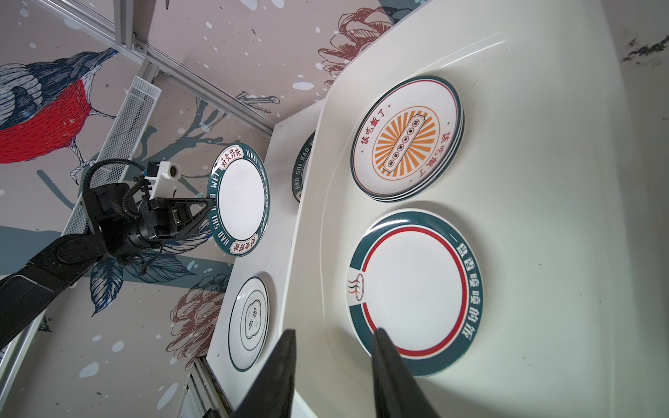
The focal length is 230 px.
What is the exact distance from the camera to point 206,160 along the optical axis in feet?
2.403

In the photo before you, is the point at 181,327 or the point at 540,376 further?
the point at 181,327

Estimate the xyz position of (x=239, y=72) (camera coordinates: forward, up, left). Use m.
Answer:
(0.635, 0.336, 0.253)

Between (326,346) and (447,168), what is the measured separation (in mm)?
288

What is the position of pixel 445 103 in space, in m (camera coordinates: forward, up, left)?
(0.315, 0.128, -0.150)

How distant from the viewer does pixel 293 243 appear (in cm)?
35.6

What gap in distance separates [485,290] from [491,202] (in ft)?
0.292

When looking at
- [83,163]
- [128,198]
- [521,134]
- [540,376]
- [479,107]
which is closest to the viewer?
[540,376]

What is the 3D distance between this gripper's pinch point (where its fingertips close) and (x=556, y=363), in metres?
0.216

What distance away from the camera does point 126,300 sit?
61.0cm

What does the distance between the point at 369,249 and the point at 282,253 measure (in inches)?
10.25

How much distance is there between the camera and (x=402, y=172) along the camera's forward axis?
0.339 meters

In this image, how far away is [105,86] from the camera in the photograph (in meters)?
0.580

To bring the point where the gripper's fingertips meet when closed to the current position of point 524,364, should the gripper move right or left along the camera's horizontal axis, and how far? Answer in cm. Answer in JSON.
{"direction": "right", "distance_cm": 16.6}

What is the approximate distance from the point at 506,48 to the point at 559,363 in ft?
1.039

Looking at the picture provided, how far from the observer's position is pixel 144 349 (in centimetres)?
63.4

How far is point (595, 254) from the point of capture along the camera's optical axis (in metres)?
0.191

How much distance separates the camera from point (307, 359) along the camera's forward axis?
0.313 m

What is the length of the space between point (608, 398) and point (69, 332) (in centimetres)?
90.6

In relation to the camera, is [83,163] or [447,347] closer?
[447,347]

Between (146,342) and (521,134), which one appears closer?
(521,134)

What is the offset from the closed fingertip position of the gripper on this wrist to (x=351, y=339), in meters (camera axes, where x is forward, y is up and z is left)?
(0.243, -0.130, -0.028)

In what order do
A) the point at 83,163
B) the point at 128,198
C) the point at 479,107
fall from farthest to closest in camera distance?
the point at 83,163 > the point at 128,198 > the point at 479,107

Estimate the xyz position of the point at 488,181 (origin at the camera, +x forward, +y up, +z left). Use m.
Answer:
(0.266, 0.026, -0.176)

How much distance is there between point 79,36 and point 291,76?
498 mm

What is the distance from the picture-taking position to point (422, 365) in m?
0.247

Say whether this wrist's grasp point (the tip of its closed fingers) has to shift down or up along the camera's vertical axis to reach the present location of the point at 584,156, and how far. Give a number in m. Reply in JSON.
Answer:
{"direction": "up", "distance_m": 0.092}
